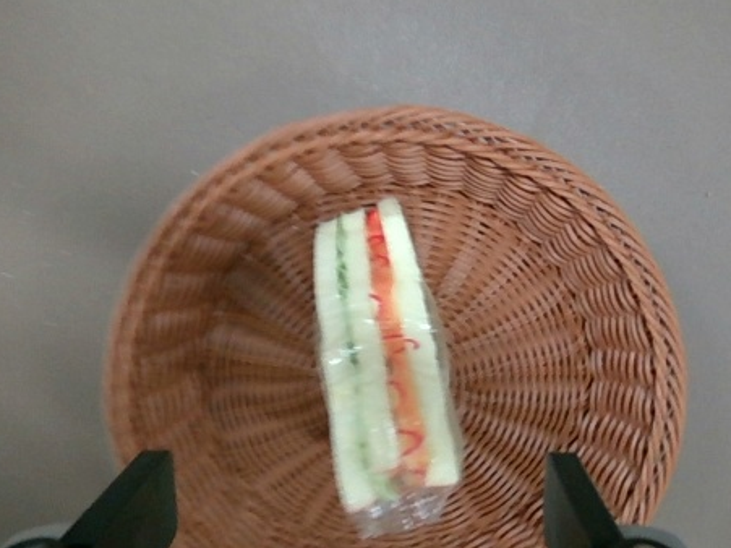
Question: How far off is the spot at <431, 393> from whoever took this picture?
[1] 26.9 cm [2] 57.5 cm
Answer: 1

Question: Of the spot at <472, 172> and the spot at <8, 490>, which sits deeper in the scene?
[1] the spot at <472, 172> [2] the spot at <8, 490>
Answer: 2

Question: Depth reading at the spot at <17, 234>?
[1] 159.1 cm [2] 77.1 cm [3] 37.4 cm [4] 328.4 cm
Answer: 3

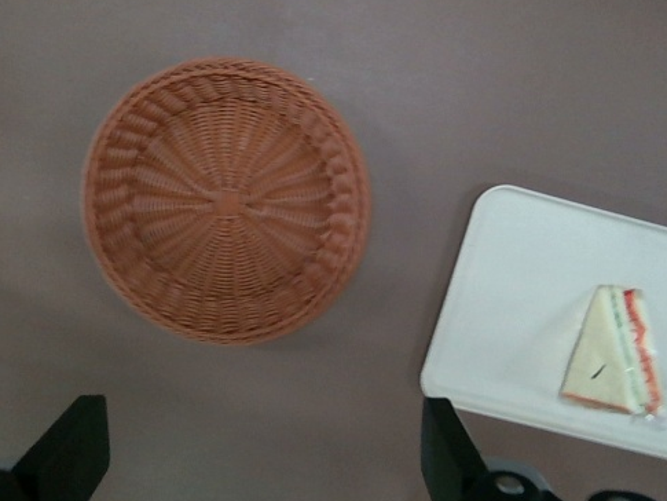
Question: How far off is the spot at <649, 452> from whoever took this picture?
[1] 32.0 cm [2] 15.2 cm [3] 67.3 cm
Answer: 3

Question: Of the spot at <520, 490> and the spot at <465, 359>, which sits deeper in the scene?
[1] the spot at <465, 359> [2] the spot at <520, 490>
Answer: 1

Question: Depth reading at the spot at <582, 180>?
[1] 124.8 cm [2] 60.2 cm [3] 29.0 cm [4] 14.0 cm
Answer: 2

